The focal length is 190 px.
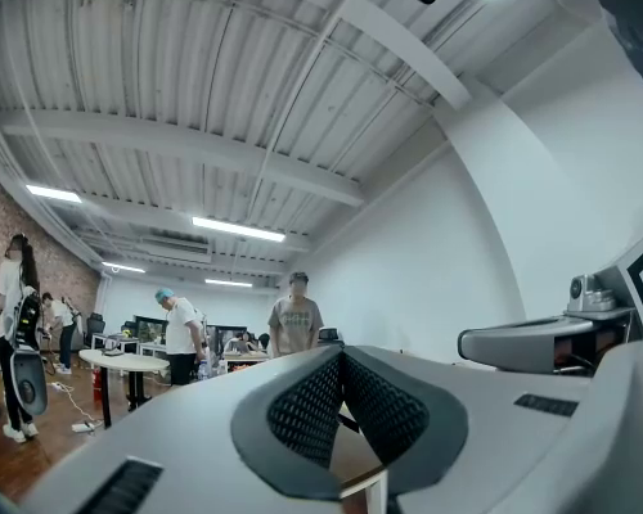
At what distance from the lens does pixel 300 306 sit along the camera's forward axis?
1.987m

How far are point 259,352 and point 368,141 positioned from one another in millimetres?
4043

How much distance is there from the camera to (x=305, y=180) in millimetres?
2111

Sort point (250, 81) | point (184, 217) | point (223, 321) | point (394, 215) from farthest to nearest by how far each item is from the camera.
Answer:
point (223, 321) > point (184, 217) > point (394, 215) > point (250, 81)

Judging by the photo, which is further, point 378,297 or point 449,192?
point 378,297

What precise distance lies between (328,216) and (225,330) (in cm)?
485.9

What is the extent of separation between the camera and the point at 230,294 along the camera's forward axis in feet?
16.587

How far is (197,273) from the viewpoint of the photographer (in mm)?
4831

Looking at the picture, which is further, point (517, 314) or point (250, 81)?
point (250, 81)

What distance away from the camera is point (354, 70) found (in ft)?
4.072

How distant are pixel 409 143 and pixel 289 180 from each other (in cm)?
144.2

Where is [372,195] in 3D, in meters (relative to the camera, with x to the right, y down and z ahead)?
(0.645, -0.792, 2.361)

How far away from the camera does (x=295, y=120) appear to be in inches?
68.01

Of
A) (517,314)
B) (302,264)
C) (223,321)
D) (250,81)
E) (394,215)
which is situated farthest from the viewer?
(223,321)

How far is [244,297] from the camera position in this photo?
17.015 feet

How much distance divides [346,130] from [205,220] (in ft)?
6.431

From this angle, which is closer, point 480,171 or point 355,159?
point 480,171

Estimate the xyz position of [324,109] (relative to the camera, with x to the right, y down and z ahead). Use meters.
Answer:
(-0.003, -1.443, 1.621)

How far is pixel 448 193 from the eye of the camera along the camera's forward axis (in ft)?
5.012

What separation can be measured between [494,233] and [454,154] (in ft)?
2.910

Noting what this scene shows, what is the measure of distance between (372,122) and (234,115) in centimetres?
140.8

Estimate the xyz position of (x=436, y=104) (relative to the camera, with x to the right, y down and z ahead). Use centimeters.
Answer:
(109.8, -152.2, 139.5)

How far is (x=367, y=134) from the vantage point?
186.8 centimetres
